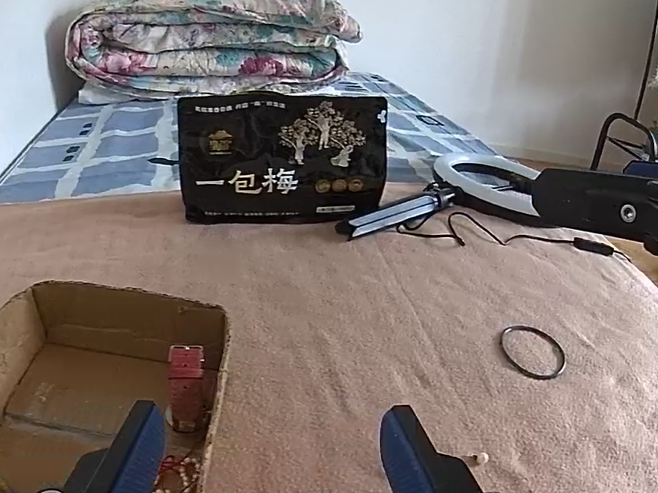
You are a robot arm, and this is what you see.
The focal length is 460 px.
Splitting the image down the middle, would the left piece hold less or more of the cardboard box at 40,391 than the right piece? More.
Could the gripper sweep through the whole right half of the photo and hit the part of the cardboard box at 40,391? No.
